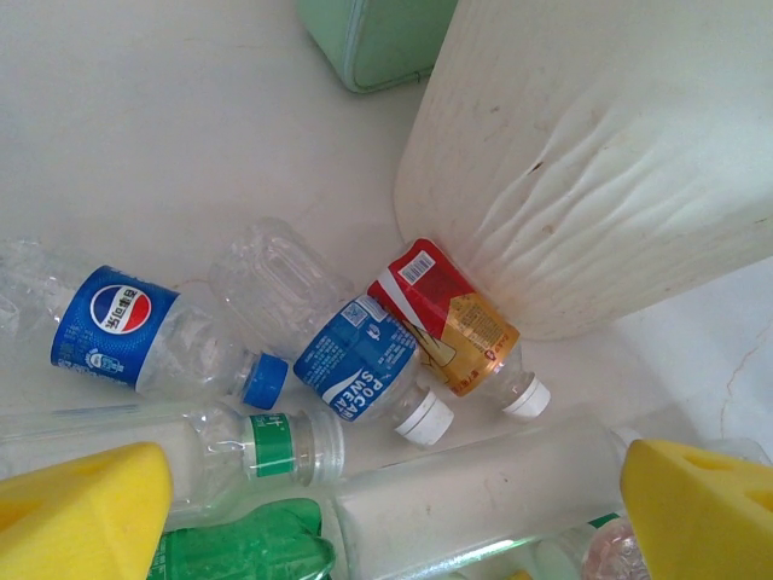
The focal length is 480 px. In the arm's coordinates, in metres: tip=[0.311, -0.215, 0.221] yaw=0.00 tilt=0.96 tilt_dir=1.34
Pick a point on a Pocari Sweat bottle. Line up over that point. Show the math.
Pocari Sweat bottle: pixel (356, 361)
Spot straight below the gripper: (293, 507)
Error right in the image ≈ 0.026 m
Error up in the image ≈ 0.070 m
Image right, in the arm's axes = (cos(yaw), sin(yaw)) = (cos(0.00), sin(0.00)) = (1.000, 0.000)
Image up, in the arm's axes = (-sin(yaw), cos(yaw)) = (0.000, 1.000)
Move = error right * image right + error up * image up = 0.026 * (1.000, 0.000) + 0.070 * (0.000, 1.000) = (0.026, 0.070) m
Target = tip + move = (0.311, -0.215) + (0.026, 0.070) = (0.337, -0.145) m
Length of the move = sqrt(0.026^2 + 0.070^2) = 0.075 m
Lined up to begin with (within 0.02 m)? 0.075 >= 0.02, so no
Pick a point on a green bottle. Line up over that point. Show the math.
Green bottle: pixel (242, 551)
Spot straight below the gripper: (293, 507)
Error right in the image ≈ -0.022 m
Error up in the image ≈ -0.019 m
Image right, in the arm's axes = (cos(yaw), sin(yaw)) = (cos(0.00), sin(0.00)) = (1.000, 0.000)
Image up, in the arm's axes = (-sin(yaw), cos(yaw)) = (0.000, 1.000)
Move = error right * image right + error up * image up = -0.022 * (1.000, 0.000) + (-0.019) * (0.000, 1.000) = (-0.022, -0.019) m
Target = tip + move = (0.311, -0.215) + (-0.022, -0.019) = (0.289, -0.234) m
Length of the move = sqrt((-0.022)^2 + (-0.019)^2) = 0.029 m
Lined up to begin with (within 0.02 m)? 0.029 >= 0.02, so no
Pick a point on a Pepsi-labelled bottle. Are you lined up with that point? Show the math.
Pepsi-labelled bottle: pixel (114, 325)
Spot straight below the gripper: (293, 507)
Error right in the image ≈ -0.095 m
Error up in the image ≈ 0.079 m
Image right, in the arm's axes = (cos(yaw), sin(yaw)) = (cos(0.00), sin(0.00)) = (1.000, 0.000)
Image up, in the arm's axes = (-sin(yaw), cos(yaw)) = (0.000, 1.000)
Move = error right * image right + error up * image up = -0.095 * (1.000, 0.000) + 0.079 * (0.000, 1.000) = (-0.095, 0.079) m
Target = tip + move = (0.311, -0.215) + (-0.095, 0.079) = (0.216, -0.136) m
Length of the move = sqrt((-0.095)^2 + 0.079^2) = 0.124 m
Lined up (within 0.02 m)? 0.124 >= 0.02, so no
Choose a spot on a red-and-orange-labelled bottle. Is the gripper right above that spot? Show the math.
Red-and-orange-labelled bottle: pixel (448, 322)
Spot straight below the gripper: (293, 507)
Error right in the image ≈ 0.083 m
Error up in the image ≈ 0.101 m
Image right, in the arm's axes = (cos(yaw), sin(yaw)) = (cos(0.00), sin(0.00)) = (1.000, 0.000)
Image up, in the arm's axes = (-sin(yaw), cos(yaw)) = (0.000, 1.000)
Move = error right * image right + error up * image up = 0.083 * (1.000, 0.000) + 0.101 * (0.000, 1.000) = (0.083, 0.101) m
Target = tip + move = (0.311, -0.215) + (0.083, 0.101) = (0.394, -0.114) m
Length of the move = sqrt(0.083^2 + 0.101^2) = 0.131 m
Lined up (within 0.02 m)? 0.131 >= 0.02, so no
